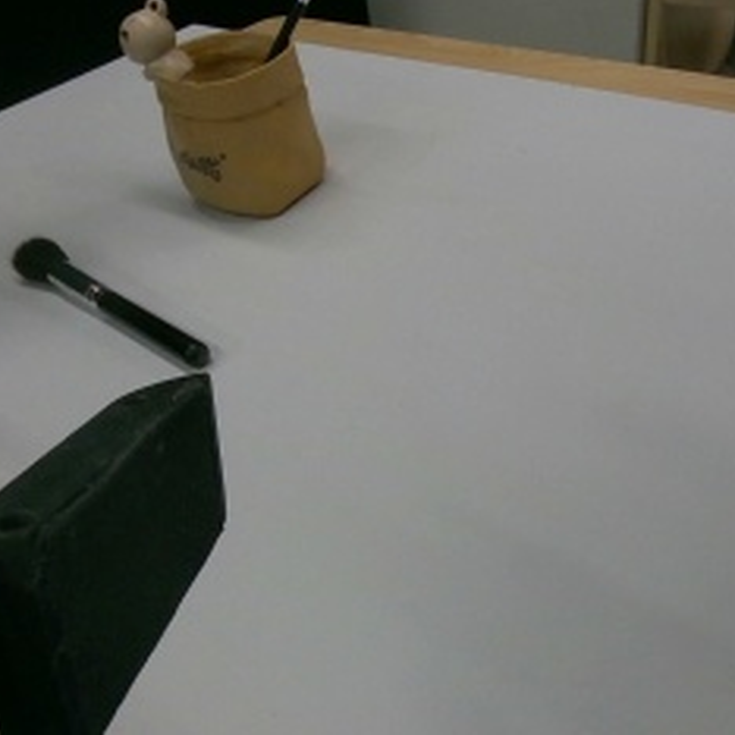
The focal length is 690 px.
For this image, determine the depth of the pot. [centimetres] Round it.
34 cm

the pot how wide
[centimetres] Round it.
8 cm

